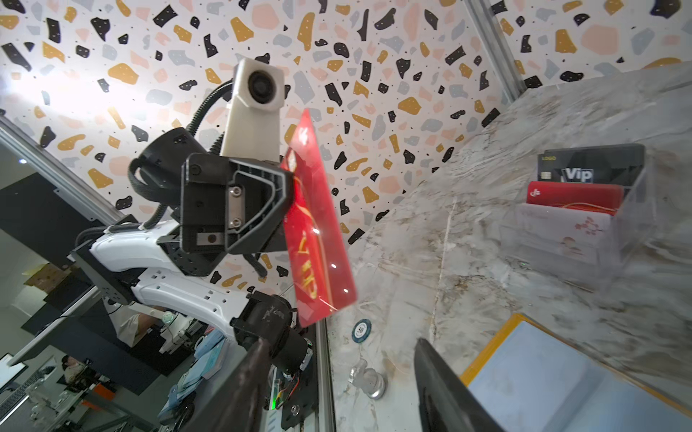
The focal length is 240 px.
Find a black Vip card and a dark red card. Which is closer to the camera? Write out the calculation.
Black Vip card: at (604, 164), depth ≈ 25.7 cm
Dark red card: at (320, 269), depth ≈ 10.6 cm
Comparison: 10.6 < 25.7
Closer: dark red card
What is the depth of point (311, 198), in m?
0.114
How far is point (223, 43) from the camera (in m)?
0.582
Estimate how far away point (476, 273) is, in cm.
34.5
